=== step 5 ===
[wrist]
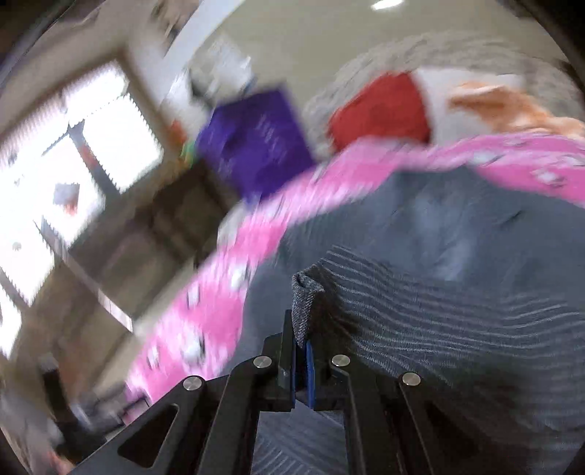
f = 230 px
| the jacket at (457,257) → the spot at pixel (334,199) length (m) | 0.185 |
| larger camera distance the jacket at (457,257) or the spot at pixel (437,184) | spot at pixel (437,184) |
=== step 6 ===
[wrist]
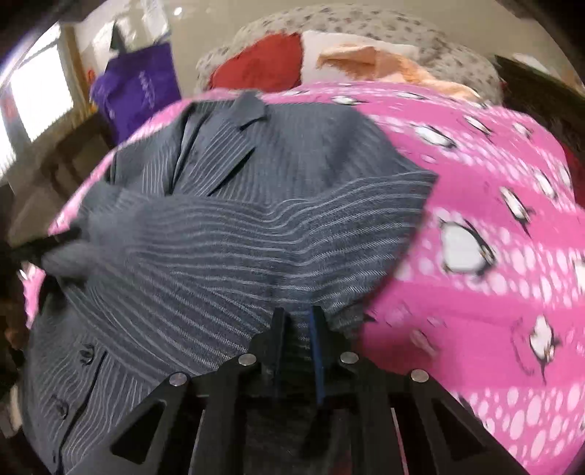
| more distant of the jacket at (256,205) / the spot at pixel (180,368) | jacket at (256,205) |
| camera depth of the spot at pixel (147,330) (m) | 0.114 |
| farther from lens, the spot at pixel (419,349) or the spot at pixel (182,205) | spot at pixel (182,205) |
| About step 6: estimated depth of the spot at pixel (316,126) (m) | 0.173 |
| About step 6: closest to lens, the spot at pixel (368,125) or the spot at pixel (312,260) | spot at pixel (312,260) |
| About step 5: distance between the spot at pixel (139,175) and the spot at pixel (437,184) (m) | 2.552 |
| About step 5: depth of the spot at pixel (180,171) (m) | 1.557 |
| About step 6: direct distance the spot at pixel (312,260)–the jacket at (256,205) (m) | 0.062 |
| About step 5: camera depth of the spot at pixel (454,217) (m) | 0.180 |
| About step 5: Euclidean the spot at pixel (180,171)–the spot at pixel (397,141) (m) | 1.649 |
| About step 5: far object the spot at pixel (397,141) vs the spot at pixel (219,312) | spot at pixel (397,141) |
